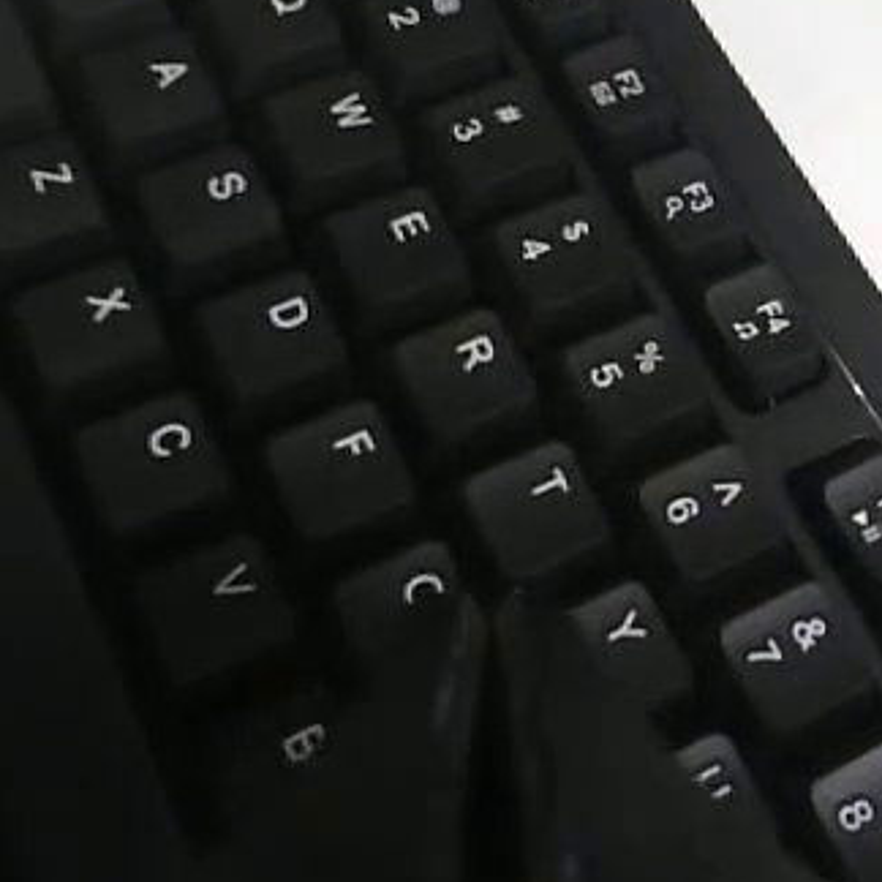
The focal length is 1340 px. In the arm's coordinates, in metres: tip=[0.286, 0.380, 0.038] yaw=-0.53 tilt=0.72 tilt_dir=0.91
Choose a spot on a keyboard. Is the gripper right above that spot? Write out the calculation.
Keyboard: at (208, 230)
Going straight down, the gripper lands at: (450, 783)
Gap right in the picture ~ -0.031 m
Gap up in the picture ~ 0.065 m
Picture right, in the arm's axes = (cos(yaw), sin(yaw)) = (cos(-0.53), sin(-0.53)) = (0.863, -0.506)
Picture up, in the arm's axes = (-sin(yaw), cos(yaw)) = (0.506, 0.863)
Move = gap right * picture right + gap up * picture up = -0.031 * (0.863, -0.506) + 0.065 * (0.506, 0.863) = (0.006, 0.072) m
New position = tip + move = (0.286, 0.380) + (0.006, 0.072) = (0.292, 0.452) m
Distance to move = sqrt(0.006**2 + 0.072**2) = 0.072 m
Lined up (within 0.02 m)? 0.072 >= 0.02, so no
